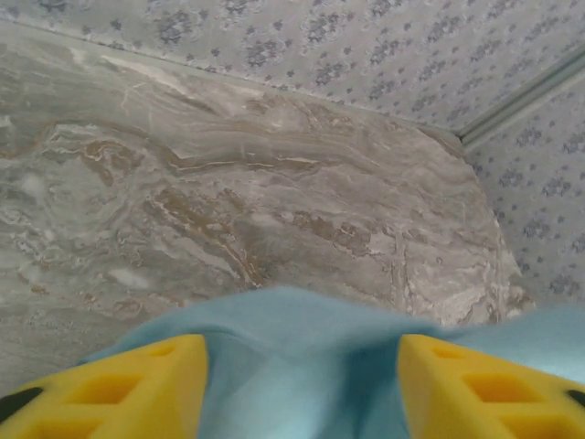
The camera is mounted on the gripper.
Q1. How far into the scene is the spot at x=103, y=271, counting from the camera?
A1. 29.7 centimetres

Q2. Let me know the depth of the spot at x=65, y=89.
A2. 34.6 centimetres

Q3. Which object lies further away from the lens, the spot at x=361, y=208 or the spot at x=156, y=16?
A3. The spot at x=361, y=208

